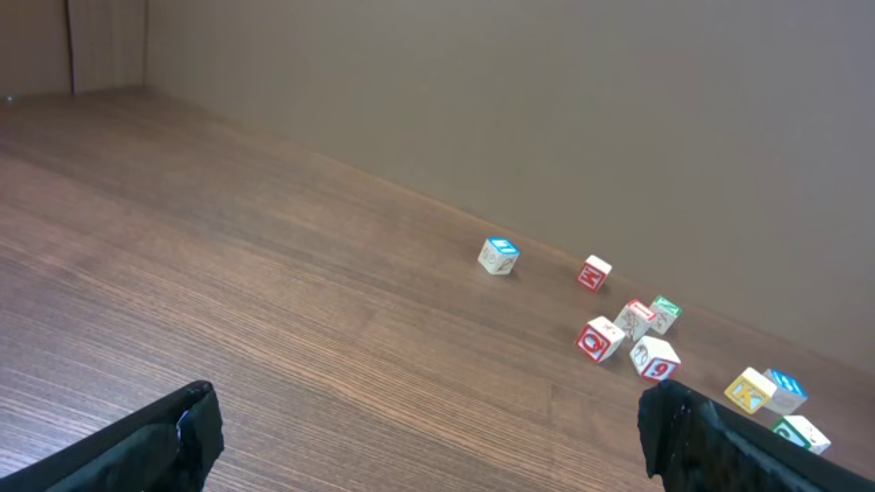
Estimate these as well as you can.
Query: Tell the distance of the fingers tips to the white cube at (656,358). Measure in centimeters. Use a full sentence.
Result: Distance from the claw tips to the white cube at (656,358) is estimated at 39.5 centimeters.
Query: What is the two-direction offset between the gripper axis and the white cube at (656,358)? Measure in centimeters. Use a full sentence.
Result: In the gripper's own frame, pointing the fingers straight at the white cube at (656,358) calls for a shift of 20.8 centimeters to the right and 20.9 centimeters down.
